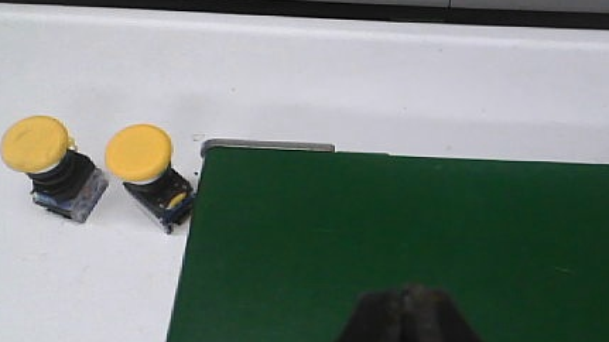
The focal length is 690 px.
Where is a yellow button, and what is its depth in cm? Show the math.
Position in the image: (137, 151)
Endpoints: (106, 153), (171, 153)
Size in pixels = 171 - 106 = 65 px
Actual size ≈ 3.6 cm
Depth = focal length × actual size / size in pixels = 690 × 3.6 / 65 = 38.2 cm
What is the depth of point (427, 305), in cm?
11.1
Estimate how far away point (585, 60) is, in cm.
53.9
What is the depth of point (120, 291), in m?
0.438
